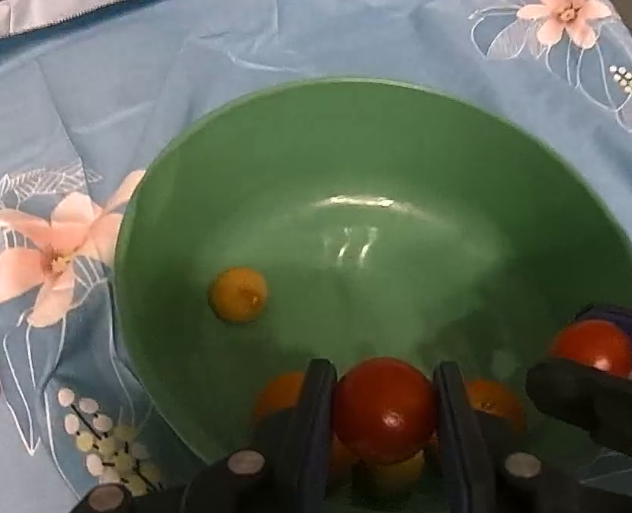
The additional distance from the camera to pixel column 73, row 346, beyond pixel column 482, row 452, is 96 mm.
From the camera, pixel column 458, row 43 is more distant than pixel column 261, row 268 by 224 mm.
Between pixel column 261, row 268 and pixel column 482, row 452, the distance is 170 mm.
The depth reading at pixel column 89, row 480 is 146 mm.
